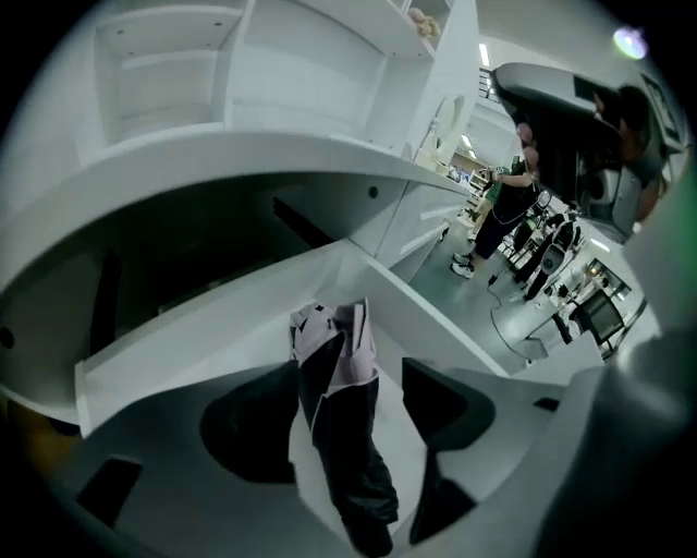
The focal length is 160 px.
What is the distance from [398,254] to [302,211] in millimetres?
199

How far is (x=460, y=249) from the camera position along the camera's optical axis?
6.564 ft

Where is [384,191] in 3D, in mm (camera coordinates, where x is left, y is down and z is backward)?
(-43, -107, -182)

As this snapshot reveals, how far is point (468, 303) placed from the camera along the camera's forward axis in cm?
126.5

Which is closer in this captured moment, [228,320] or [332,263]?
[228,320]

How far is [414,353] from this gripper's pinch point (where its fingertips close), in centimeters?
11.5

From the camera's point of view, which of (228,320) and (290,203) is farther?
(290,203)

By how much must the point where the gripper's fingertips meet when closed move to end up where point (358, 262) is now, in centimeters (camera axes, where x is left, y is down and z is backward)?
(-0.5, -7.7, -10.3)

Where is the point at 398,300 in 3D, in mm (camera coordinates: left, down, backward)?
(-58, 24, -189)

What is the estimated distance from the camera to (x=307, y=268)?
19.1 cm

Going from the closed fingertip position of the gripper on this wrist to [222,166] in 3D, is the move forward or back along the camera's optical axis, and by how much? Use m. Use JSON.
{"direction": "back", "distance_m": 0.073}

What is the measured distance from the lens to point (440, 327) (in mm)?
161

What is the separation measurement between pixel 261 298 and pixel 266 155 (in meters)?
0.150

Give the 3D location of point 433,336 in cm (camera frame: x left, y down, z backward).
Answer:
(-9.5, 6.4, -16.8)

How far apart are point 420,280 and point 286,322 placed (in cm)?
131.6

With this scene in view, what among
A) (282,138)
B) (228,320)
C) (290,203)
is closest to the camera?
(282,138)

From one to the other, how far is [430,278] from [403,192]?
137.8 centimetres

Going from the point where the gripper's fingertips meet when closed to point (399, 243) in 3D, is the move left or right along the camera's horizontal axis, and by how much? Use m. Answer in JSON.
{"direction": "right", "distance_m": 0.073}

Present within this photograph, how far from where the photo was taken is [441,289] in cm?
131.8

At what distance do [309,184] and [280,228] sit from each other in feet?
0.510

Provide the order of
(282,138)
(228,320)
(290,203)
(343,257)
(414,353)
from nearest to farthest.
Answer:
(282,138) < (228,320) < (414,353) < (343,257) < (290,203)

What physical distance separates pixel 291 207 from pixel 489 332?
62.35 inches

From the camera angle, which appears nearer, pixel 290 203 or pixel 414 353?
pixel 414 353

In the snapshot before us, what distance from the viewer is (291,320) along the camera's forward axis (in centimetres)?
20.3

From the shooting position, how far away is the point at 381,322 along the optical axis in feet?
0.702

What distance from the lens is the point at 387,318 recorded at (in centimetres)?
20.7

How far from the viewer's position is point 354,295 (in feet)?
0.762
